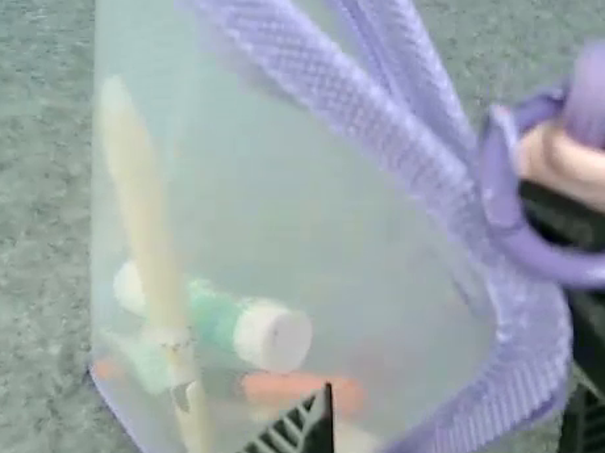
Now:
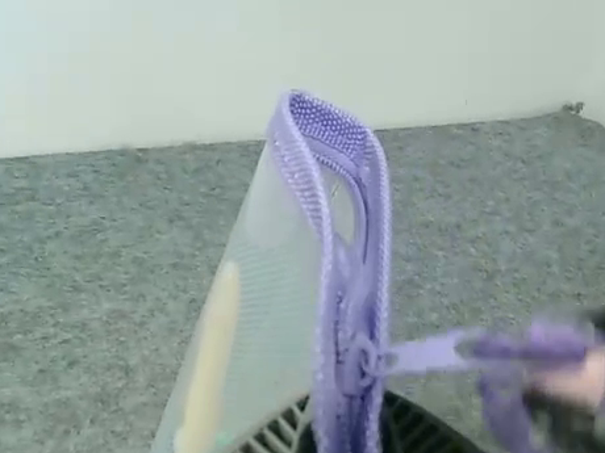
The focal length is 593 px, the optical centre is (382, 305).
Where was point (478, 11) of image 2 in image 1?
out of view
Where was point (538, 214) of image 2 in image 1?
[541, 38]
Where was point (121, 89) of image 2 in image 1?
out of view
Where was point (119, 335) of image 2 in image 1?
[55, 138]
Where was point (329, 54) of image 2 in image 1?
out of view
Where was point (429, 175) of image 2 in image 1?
out of view
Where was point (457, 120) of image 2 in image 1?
out of view
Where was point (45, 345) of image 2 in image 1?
out of view
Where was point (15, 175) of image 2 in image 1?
out of view
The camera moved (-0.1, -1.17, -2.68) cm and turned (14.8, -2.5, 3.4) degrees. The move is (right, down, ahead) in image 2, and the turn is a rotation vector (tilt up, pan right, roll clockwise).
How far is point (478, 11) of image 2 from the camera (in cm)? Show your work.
Same point in image 1: out of view, so can't triangulate
Depth ≈ 54.4 cm
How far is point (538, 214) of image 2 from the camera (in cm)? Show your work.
Same point in image 1: (541, 38)
Lens distortion: small
Without the rotation = (541, 38) rotated by (-14.8, 2.5, -3.4) degrees = (545, 196)
Parallax in y = 196 - 214 = -18 px
Pixels from centre = 196 - 305 = -109 px
Depth = (focal length × move down - pixels from centre × move ahead) / parallax = (593 × (-1.17) - (-109) × (-2.68)) / (-18) = (-693.81 - 292.12) / (-18) = -985.93 / (-18) = 54.8 cm
